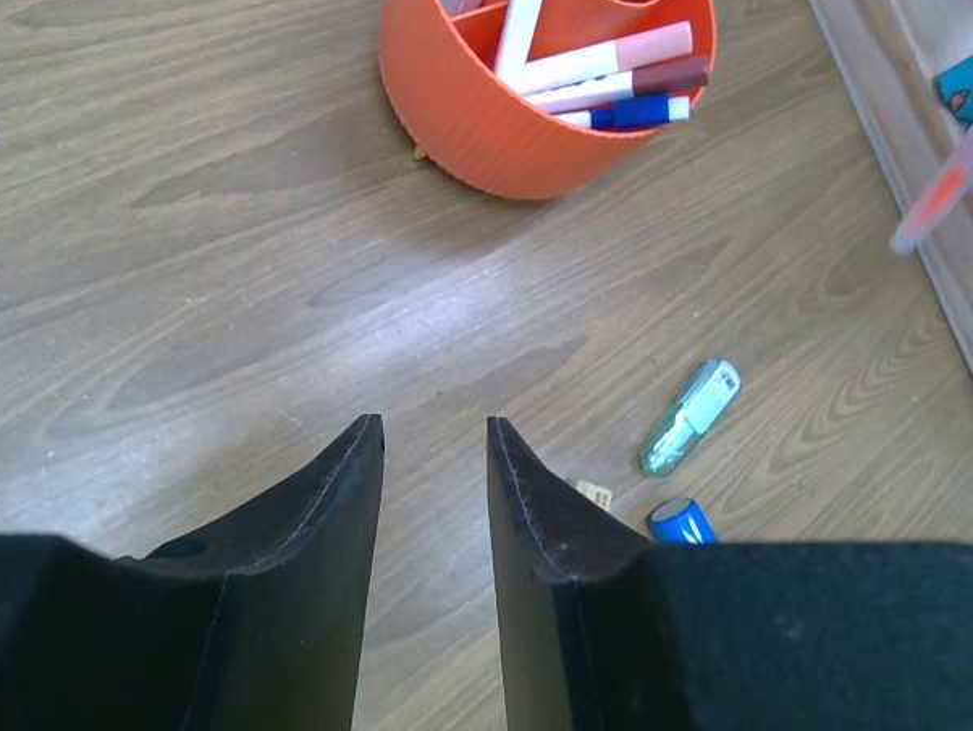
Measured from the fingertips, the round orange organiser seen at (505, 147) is one hundred seventy-one millimetres away.
